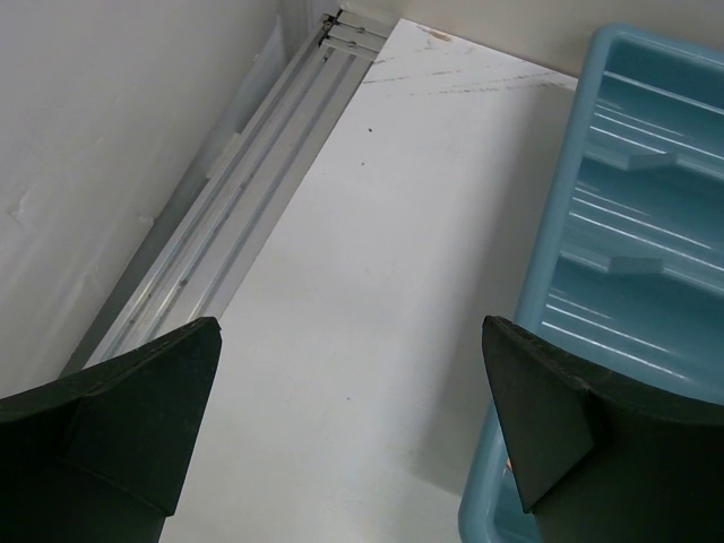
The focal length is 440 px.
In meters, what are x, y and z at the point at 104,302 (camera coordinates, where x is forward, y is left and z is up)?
(0.445, 0.264, -0.025)

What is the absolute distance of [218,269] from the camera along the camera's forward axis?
1.411ft

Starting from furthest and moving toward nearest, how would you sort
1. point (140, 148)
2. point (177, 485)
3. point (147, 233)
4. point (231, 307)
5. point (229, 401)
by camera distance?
point (147, 233), point (140, 148), point (231, 307), point (229, 401), point (177, 485)

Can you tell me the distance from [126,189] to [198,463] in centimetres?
26.6

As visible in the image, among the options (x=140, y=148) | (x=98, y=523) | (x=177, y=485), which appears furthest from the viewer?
(x=140, y=148)

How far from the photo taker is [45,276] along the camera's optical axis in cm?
36.7

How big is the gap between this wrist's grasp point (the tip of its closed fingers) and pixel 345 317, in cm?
25.5

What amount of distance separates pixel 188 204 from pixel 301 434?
0.965ft

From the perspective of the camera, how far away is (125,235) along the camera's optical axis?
446 millimetres

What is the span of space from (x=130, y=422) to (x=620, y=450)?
95 millimetres

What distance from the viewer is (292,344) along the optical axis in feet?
1.283

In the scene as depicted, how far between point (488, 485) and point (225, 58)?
0.523 m

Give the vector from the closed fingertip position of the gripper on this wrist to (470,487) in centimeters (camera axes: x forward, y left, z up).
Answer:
(12.2, -7.1, -11.3)

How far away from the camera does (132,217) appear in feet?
1.476

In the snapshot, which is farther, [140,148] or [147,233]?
[147,233]

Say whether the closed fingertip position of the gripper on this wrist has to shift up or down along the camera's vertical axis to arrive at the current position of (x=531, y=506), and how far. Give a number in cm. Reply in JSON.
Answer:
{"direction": "down", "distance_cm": 4.0}

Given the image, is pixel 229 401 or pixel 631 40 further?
pixel 631 40

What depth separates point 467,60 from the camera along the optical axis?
546 millimetres

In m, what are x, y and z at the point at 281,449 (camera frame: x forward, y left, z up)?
(0.356, 0.068, -0.139)

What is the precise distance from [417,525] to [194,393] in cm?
27.8

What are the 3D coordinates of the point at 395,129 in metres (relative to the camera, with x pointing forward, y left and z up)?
(0.494, -0.034, 0.166)

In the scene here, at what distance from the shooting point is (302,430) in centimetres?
36.3

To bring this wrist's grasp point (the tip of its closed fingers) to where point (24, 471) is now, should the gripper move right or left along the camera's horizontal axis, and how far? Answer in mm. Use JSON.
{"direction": "left", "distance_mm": 45}

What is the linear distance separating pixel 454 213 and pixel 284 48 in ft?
1.335

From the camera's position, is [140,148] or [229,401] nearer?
[229,401]

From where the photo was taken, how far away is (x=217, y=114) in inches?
21.45

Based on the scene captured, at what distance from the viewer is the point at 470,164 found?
481 millimetres
